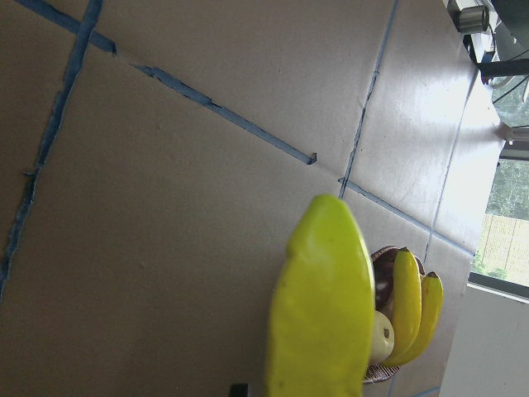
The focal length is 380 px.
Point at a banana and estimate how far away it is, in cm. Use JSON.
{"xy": [322, 310], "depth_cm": 15.8}
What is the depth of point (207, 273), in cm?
40.6
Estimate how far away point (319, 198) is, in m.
0.201
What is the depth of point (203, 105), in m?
0.368
